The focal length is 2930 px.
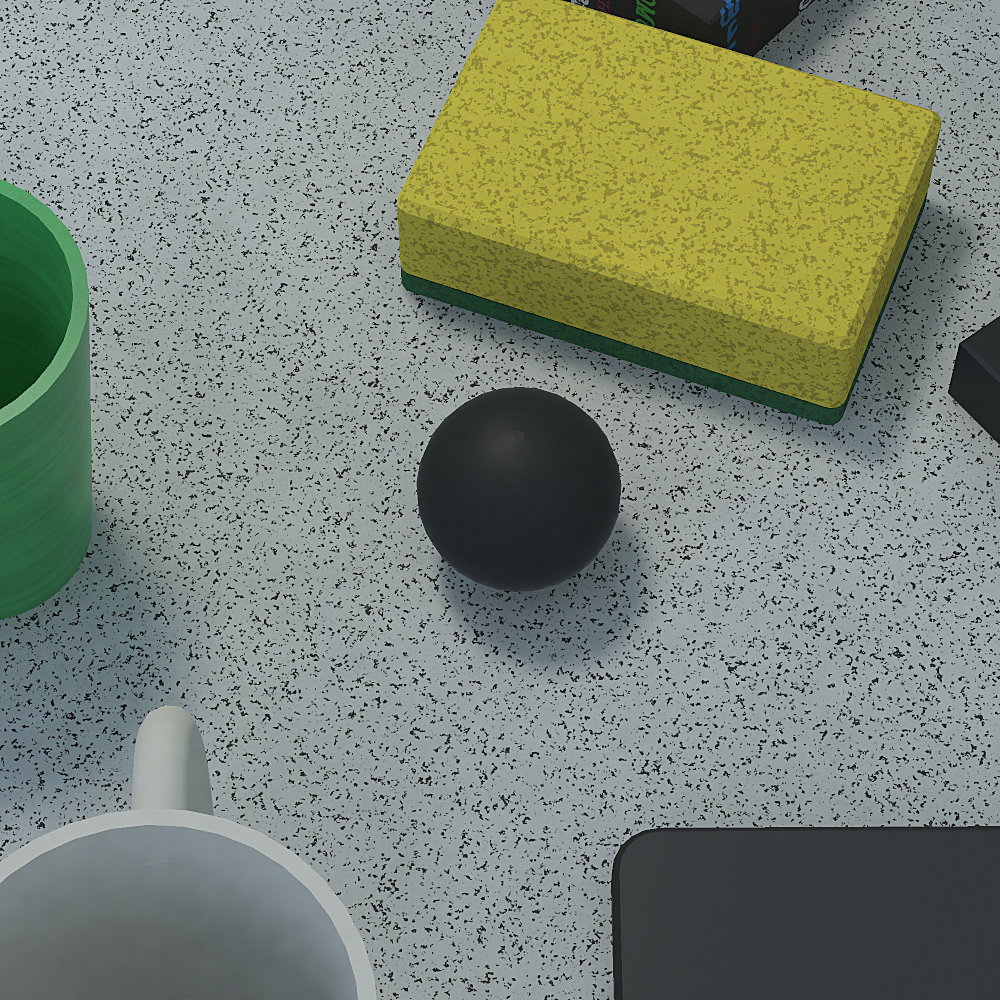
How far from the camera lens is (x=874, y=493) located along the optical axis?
25.05 inches

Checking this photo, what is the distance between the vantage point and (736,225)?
2.074ft

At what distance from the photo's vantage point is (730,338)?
0.63m

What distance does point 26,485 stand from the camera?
57.3 centimetres

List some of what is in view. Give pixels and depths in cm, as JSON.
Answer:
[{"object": "ball", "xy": [518, 489], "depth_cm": 59.1}]

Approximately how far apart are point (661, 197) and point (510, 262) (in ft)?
0.12

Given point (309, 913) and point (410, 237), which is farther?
point (410, 237)

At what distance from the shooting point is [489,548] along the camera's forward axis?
596 mm

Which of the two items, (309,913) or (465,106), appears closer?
(309,913)

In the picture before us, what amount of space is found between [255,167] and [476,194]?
0.07m

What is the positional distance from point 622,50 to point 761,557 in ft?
0.40

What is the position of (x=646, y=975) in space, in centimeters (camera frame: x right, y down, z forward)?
(2.9, 9.3, 57.1)

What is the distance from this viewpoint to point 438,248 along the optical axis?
64.4 centimetres

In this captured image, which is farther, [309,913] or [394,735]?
[394,735]

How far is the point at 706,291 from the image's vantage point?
623 mm

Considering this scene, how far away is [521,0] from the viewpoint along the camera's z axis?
0.67m

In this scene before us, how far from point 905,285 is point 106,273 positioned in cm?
18.2

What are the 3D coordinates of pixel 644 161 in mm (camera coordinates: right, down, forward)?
(32, -74, 641)
